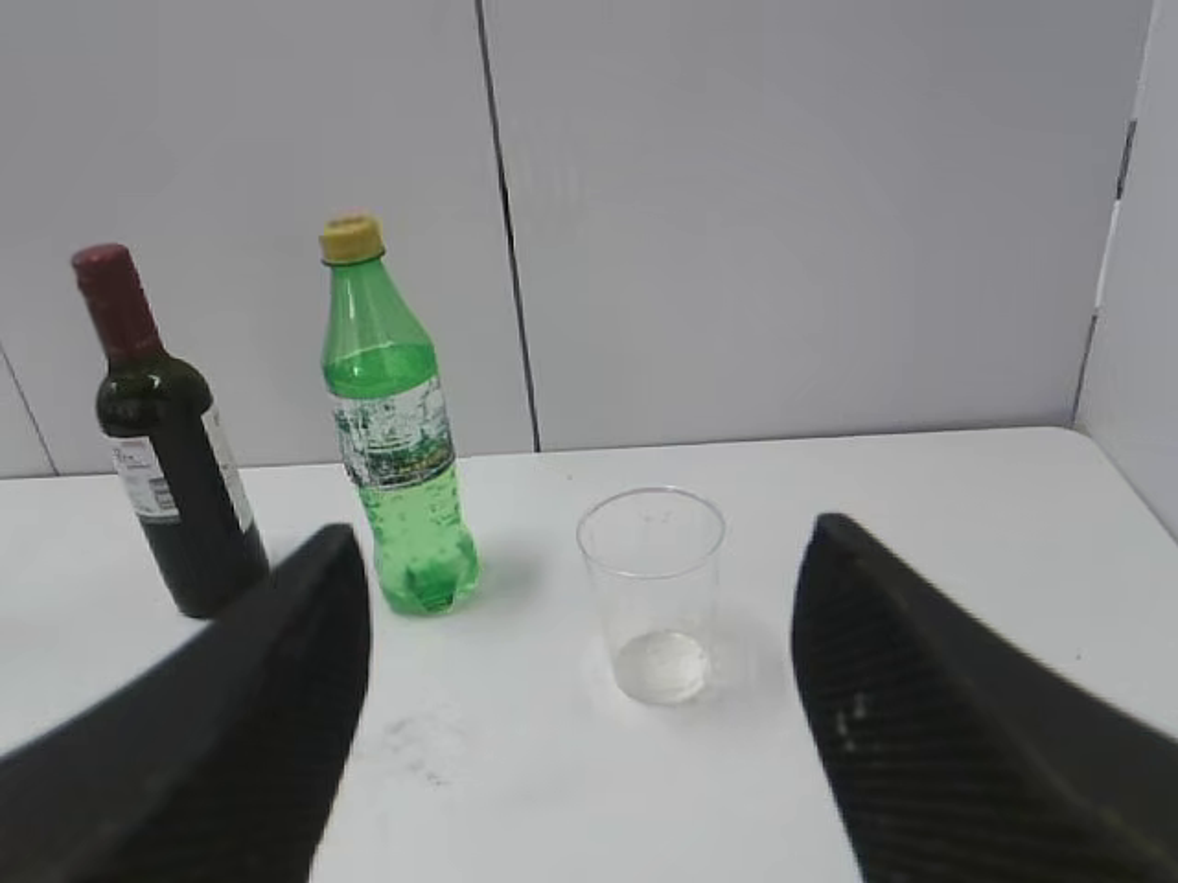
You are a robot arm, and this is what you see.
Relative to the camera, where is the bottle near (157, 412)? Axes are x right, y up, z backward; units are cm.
(-23.4, -0.3, -48.8)

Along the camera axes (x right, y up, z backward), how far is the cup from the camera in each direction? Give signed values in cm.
(2.9, -7.1, -47.5)

